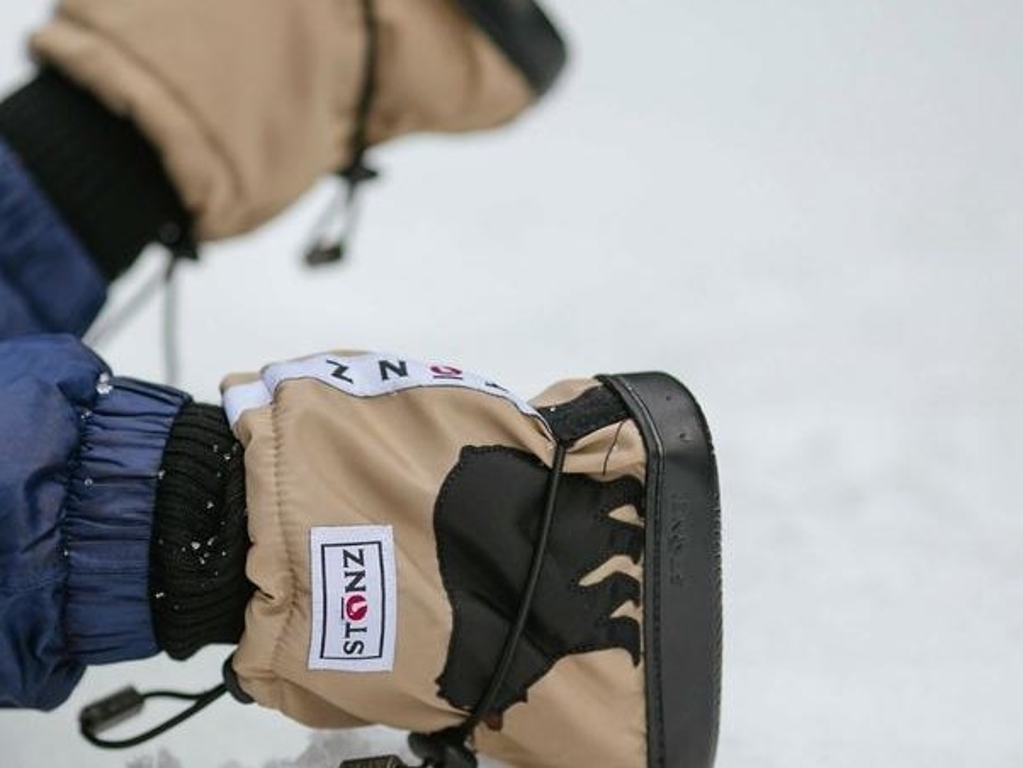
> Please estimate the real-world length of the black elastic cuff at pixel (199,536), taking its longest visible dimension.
7.9 cm
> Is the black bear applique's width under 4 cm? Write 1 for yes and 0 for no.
0
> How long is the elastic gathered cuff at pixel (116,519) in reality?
8.9 cm
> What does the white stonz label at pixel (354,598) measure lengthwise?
4.4 cm
